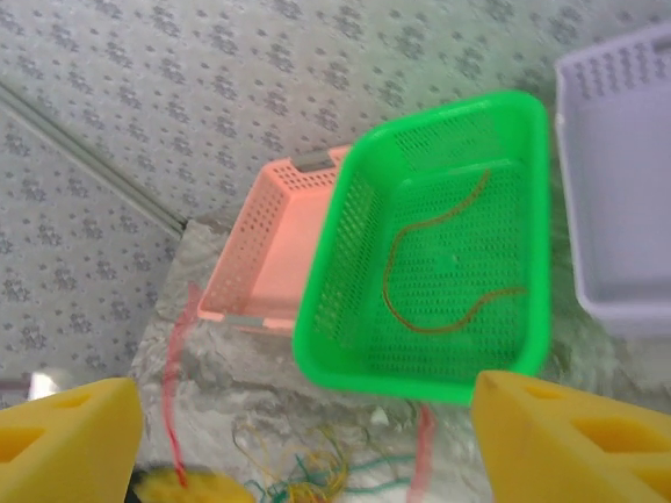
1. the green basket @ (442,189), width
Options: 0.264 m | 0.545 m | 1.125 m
0.264 m
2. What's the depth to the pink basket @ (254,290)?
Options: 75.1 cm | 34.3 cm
75.1 cm
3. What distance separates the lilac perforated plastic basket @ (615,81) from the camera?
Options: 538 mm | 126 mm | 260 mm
538 mm
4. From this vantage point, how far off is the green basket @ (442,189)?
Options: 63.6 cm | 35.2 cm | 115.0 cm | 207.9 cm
63.6 cm
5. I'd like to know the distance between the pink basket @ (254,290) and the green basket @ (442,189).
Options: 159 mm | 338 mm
338 mm
